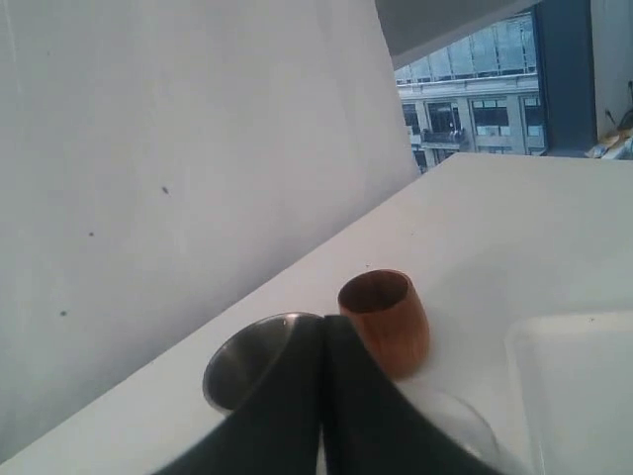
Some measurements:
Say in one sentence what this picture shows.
It shows a dark gripper over a white surface holding a silver container, a reddish-brown cup, a clear item and a white tray.
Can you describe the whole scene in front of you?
A silver metallic container and a reddish-brown cup sit on a white surface, with a clear, see-through item close to them and a white tray off to the right. Dark gripper parts reach in from the bottom of the view. Behind the surface are a pale, plain wall and a window looking out on a building.
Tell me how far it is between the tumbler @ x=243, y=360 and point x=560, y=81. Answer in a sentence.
The distance from the tumbler @ x=243, y=360 to point x=560, y=81 is 201.5 cm.
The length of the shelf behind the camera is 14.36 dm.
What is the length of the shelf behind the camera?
The shelf behind the camera is 14.36 dm long.
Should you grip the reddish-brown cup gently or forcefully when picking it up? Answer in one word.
Gently
